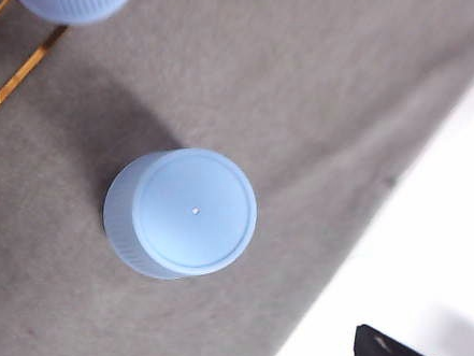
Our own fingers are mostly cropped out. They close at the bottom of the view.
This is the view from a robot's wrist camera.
To point right at the blue cup at column 180, row 207, I need to shift 0.1 cm right and 0.3 cm up.
